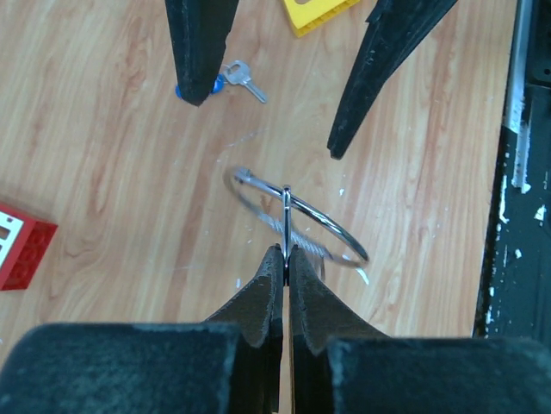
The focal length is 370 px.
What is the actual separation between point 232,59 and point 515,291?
344 mm

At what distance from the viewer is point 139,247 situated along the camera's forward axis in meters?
0.347

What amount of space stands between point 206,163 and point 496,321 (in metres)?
0.299

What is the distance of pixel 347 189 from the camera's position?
0.345 metres

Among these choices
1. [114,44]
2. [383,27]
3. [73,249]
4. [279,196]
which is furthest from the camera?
[114,44]

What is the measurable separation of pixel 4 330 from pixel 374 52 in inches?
15.59

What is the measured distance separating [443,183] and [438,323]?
12.7cm

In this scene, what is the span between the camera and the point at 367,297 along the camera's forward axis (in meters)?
0.327

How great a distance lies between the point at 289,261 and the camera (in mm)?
125

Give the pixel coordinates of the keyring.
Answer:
[333, 227]

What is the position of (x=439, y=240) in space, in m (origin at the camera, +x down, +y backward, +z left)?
(0.030, -0.332, -0.149)

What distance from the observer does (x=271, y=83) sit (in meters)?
0.369

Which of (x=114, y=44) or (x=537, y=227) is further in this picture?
(x=114, y=44)

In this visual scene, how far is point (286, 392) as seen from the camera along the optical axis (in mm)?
87

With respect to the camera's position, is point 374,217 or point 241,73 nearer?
point 374,217

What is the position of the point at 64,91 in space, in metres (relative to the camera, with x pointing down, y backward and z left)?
(-0.115, -0.380, 0.212)

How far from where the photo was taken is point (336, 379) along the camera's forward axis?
3.6 centimetres

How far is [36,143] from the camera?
37.2cm
